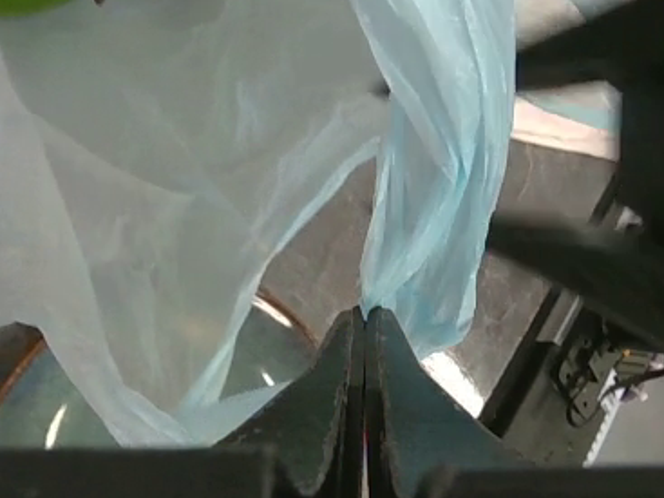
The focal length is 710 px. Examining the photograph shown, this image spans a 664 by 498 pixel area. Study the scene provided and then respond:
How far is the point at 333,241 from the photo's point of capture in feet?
1.51

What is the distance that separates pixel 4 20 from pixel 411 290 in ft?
0.91

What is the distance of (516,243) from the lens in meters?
0.19

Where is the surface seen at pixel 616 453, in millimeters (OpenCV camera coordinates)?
(282, 203, 690)

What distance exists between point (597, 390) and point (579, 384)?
0.106 ft

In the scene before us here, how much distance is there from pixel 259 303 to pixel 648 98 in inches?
10.64

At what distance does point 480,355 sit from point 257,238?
9.12 inches

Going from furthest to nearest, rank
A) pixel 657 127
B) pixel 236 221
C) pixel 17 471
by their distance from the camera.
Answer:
pixel 236 221
pixel 657 127
pixel 17 471

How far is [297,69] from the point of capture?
438 millimetres

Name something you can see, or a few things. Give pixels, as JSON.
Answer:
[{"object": "pinched film", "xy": [417, 230]}]

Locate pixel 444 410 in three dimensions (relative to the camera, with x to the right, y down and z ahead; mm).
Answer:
(14, 21, 90)

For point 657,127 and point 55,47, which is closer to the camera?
point 657,127

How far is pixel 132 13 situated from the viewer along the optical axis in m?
0.37

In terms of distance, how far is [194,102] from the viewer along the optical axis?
39.8cm

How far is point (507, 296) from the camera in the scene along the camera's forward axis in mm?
578

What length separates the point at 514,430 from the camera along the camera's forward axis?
0.58 meters

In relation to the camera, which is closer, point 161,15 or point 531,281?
point 161,15

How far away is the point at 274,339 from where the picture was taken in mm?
414
